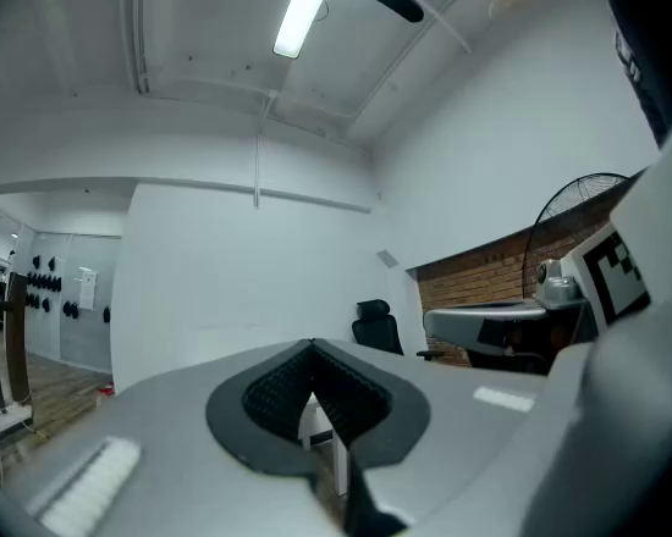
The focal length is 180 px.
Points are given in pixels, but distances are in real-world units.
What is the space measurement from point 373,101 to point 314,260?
1979 mm

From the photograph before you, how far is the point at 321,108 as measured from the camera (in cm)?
157.9

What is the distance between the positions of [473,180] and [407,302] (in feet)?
4.183

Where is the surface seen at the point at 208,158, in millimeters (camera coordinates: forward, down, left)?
(1187, -941, 1079)

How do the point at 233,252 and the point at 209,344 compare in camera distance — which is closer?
the point at 209,344

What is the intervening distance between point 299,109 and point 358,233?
1656 mm

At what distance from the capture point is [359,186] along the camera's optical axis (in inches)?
80.53

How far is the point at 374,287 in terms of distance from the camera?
6.061 ft

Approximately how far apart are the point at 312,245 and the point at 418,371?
61.10 inches

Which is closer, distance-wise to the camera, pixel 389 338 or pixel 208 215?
pixel 208 215

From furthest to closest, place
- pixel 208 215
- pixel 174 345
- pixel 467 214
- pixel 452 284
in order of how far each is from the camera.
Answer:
pixel 452 284 > pixel 467 214 > pixel 208 215 > pixel 174 345

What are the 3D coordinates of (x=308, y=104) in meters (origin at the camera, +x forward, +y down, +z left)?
(1.503, -1.734, 0.245)

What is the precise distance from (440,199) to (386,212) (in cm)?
66.0

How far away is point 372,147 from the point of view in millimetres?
2293

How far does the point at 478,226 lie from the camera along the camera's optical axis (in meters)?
1.310

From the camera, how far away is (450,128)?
139.0 cm

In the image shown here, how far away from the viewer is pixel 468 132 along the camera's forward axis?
125.7 centimetres

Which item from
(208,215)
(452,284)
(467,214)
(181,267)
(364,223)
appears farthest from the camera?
(364,223)

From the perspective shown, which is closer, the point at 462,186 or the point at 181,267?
the point at 181,267

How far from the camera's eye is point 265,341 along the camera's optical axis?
1.214m

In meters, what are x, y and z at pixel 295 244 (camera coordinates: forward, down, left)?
(1.505, -0.198, 0.341)

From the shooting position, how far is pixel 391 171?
202.9 cm

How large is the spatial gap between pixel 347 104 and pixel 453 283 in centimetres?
235.3
